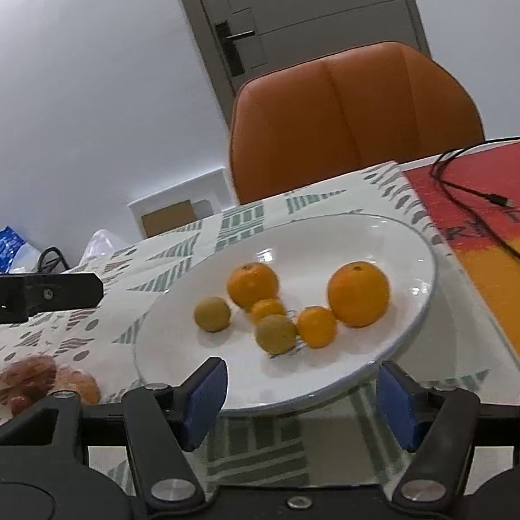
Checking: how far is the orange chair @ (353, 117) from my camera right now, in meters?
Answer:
Close to 0.784 meters.
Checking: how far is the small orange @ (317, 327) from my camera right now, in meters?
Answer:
Close to 0.256 meters.
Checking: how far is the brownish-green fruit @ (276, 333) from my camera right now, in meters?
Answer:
Close to 0.259 meters.
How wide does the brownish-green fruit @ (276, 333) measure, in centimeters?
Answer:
Something like 2.7 centimeters.
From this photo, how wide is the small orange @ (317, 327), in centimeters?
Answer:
2.4 centimeters
